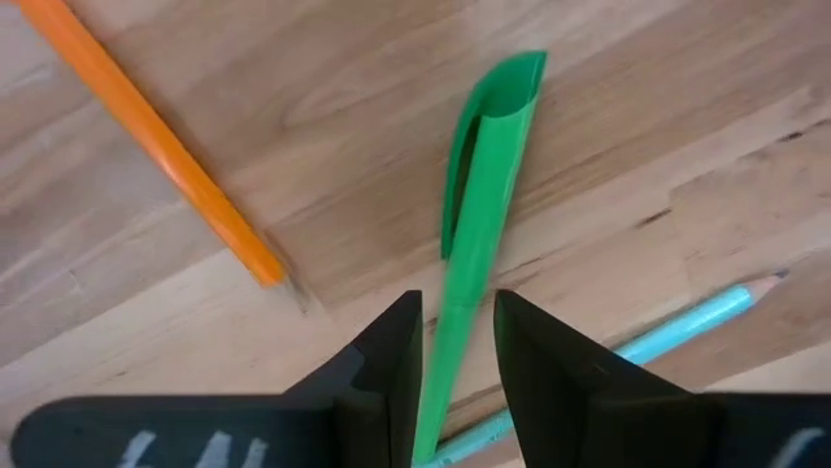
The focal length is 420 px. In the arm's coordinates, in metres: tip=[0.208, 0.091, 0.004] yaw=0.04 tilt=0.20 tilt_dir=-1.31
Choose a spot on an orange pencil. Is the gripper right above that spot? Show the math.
Orange pencil: pixel (157, 135)
Where the gripper would land: (459, 279)
Error right in the picture: about -0.070 m
Error up in the picture: about 0.043 m
Picture right, in the arm's axes = (cos(yaw), sin(yaw)) = (cos(0.04), sin(0.04)) = (0.999, 0.040)
Picture up, in the arm's axes = (-sin(yaw), cos(yaw)) = (-0.040, 0.999)
Move = error right * picture right + error up * picture up = -0.070 * (0.999, 0.040) + 0.043 * (-0.040, 0.999) = (-0.072, 0.040) m
Target = tip + move = (0.208, 0.091) + (-0.072, 0.040) = (0.136, 0.131) m
Distance to move = sqrt((-0.072)^2 + 0.040^2) = 0.082 m
Lined up (within 0.02 m)? 0.082 >= 0.02, so no
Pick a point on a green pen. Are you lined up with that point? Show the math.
Green pen: pixel (487, 183)
Where the gripper would land: (459, 279)
Error right in the picture: about 0.006 m
Error up in the picture: about 0.030 m
Picture right, in the arm's axes = (cos(yaw), sin(yaw)) = (cos(0.04), sin(0.04)) = (0.999, 0.040)
Picture up, in the arm's axes = (-sin(yaw), cos(yaw)) = (-0.040, 0.999)
Move = error right * picture right + error up * picture up = 0.006 * (0.999, 0.040) + 0.030 * (-0.040, 0.999) = (0.005, 0.030) m
Target = tip + move = (0.208, 0.091) + (0.005, 0.030) = (0.213, 0.121) m
Distance to move = sqrt(0.005^2 + 0.030^2) = 0.030 m
Lined up (within 0.02 m)? 0.030 >= 0.02, so no
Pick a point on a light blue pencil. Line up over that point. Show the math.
Light blue pencil: pixel (688, 326)
Where the gripper would land: (459, 279)
Error right in the picture: about 0.076 m
Error up in the picture: about -0.024 m
Picture right, in the arm's axes = (cos(yaw), sin(yaw)) = (cos(0.04), sin(0.04)) = (0.999, 0.040)
Picture up, in the arm's axes = (-sin(yaw), cos(yaw)) = (-0.040, 0.999)
Move = error right * picture right + error up * picture up = 0.076 * (0.999, 0.040) + (-0.024) * (-0.040, 0.999) = (0.077, -0.021) m
Target = tip + move = (0.208, 0.091) + (0.077, -0.021) = (0.285, 0.070) m
Distance to move = sqrt(0.077^2 + (-0.021)^2) = 0.080 m
Lined up before moving (within 0.02 m)? 0.080 >= 0.02, so no
